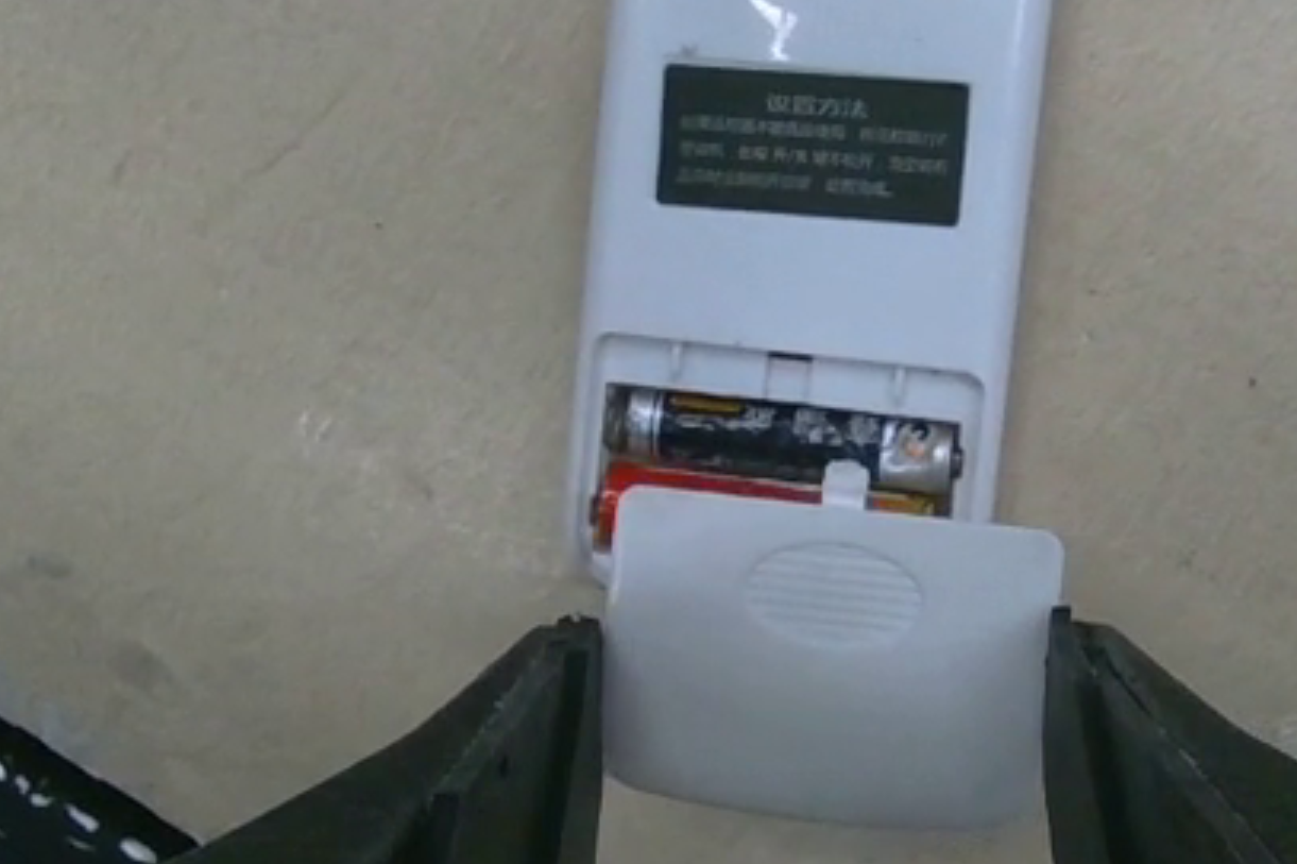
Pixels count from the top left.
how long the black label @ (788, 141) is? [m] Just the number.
0.04
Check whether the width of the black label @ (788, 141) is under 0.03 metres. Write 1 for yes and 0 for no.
1
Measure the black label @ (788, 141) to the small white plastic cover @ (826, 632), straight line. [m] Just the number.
0.06
